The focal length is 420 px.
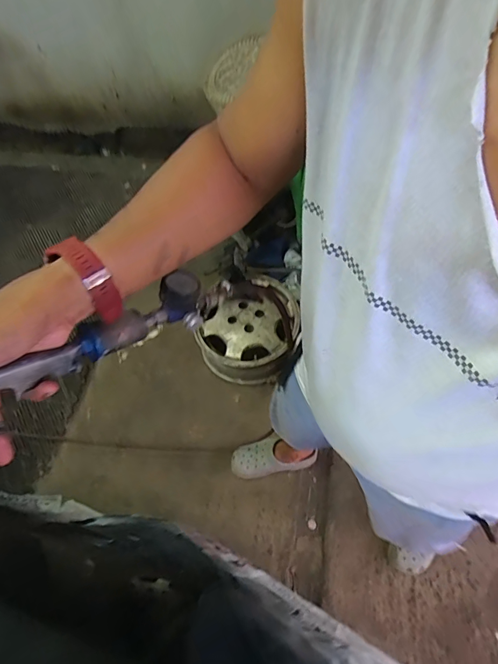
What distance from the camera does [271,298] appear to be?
5.164 ft

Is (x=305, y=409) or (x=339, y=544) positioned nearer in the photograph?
(x=305, y=409)

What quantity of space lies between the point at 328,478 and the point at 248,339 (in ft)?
1.779

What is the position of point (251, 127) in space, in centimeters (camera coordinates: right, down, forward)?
(0.2, -16.2, 33.3)

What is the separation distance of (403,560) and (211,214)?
122.0 centimetres

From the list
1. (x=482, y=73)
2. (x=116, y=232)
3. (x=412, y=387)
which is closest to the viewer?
(x=482, y=73)

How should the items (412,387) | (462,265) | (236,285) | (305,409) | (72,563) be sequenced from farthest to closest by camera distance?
1. (236,285)
2. (305,409)
3. (72,563)
4. (412,387)
5. (462,265)

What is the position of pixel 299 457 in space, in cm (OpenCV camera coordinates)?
(16.4, 40.9, 136.5)

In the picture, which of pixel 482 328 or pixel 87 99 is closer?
pixel 482 328

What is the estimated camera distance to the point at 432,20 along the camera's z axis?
0.647ft

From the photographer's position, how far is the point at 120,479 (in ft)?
4.550

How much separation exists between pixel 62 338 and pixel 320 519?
1.216 metres

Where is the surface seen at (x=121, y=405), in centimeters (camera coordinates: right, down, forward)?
(-48.8, 28.3, 160.4)

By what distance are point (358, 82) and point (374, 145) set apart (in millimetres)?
34

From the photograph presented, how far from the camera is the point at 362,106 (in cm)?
24.0

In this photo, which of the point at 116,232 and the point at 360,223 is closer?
the point at 360,223

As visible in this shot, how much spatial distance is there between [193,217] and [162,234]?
35mm

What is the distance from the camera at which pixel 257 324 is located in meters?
1.511

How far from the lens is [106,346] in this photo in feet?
1.291

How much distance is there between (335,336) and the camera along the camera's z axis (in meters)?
0.369

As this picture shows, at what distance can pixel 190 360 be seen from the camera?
1.696 m

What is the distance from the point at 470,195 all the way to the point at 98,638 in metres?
0.610

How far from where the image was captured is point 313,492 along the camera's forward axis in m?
1.387
